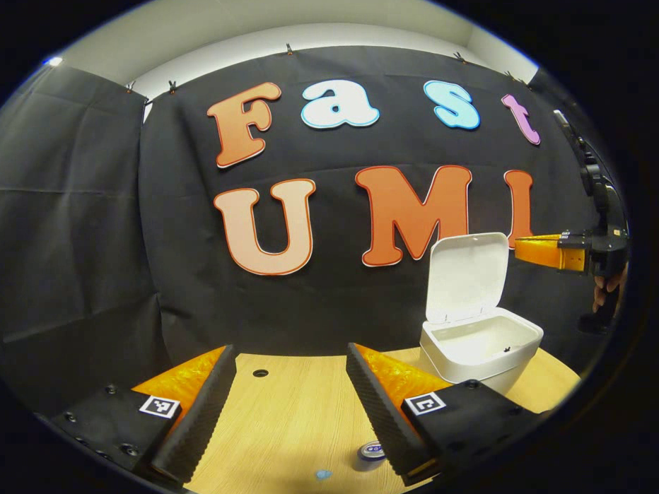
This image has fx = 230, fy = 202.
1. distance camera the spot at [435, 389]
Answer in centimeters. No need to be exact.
~8 centimeters.
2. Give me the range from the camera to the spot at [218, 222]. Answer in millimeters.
~656 millimeters.
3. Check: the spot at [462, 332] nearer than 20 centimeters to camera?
No.
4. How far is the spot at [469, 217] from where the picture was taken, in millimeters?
~564 millimeters.
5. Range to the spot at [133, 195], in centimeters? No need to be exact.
~56 centimeters.
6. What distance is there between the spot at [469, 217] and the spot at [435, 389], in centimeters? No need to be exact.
~63 centimeters.
